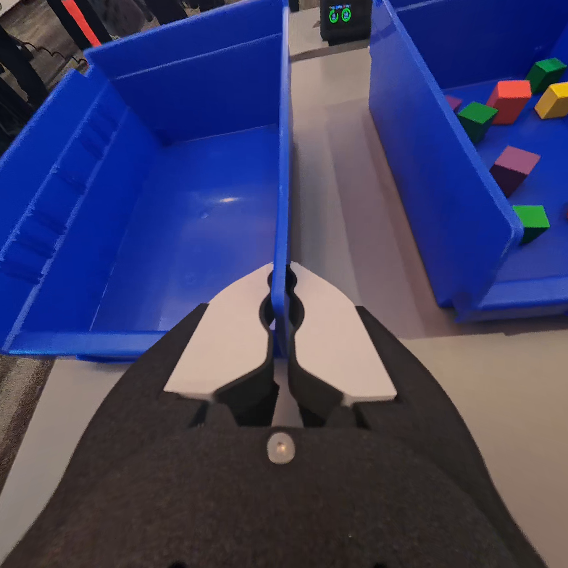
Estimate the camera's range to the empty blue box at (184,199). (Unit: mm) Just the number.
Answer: 267
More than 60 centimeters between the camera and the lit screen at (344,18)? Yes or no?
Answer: no
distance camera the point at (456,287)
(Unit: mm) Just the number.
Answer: 147
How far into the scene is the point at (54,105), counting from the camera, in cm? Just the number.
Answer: 20.3
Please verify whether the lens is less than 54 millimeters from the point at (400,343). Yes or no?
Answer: no
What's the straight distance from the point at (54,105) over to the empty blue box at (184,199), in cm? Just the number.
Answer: 12.0
